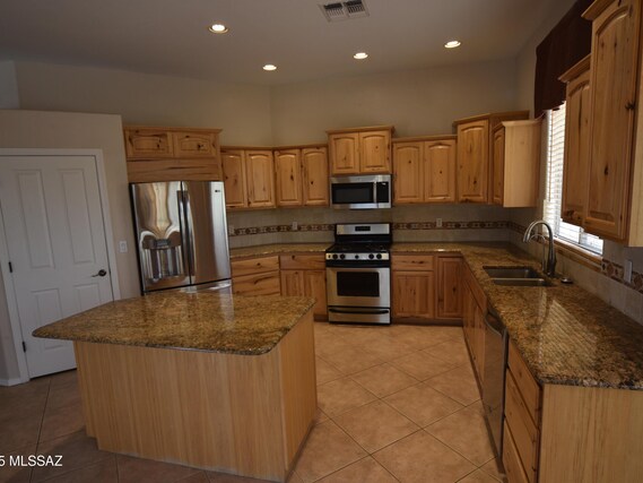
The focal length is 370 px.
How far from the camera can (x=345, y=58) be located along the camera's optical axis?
159 inches

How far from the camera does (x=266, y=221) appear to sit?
17.2 feet

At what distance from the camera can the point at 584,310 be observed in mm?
2048

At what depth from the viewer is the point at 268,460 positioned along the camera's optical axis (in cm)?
207

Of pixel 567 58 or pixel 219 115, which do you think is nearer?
pixel 567 58

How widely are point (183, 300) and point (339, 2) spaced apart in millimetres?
2458

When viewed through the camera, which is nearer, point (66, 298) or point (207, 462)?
point (207, 462)

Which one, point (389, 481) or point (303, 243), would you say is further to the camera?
point (303, 243)

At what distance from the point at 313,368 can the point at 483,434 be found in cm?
119

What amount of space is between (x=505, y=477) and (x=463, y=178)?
9.89 ft

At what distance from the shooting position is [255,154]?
4755 mm

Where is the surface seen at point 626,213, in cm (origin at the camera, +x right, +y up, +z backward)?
(111, 10, -134)

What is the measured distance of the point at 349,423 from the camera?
8.60 ft

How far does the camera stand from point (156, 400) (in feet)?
7.17

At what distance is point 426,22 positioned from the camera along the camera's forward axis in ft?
10.4

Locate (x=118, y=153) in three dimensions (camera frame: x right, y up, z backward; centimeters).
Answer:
(-203, 88, -376)

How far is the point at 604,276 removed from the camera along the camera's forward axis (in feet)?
7.11

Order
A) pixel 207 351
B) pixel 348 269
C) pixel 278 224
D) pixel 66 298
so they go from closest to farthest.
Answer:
pixel 207 351
pixel 66 298
pixel 348 269
pixel 278 224

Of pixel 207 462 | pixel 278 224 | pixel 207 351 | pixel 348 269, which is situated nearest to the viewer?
pixel 207 351

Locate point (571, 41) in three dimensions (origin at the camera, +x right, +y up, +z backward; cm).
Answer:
(157, 126, -234)

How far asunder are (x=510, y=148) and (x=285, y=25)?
88.1 inches

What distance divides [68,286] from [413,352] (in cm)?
342

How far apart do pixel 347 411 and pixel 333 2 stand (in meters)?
3.03
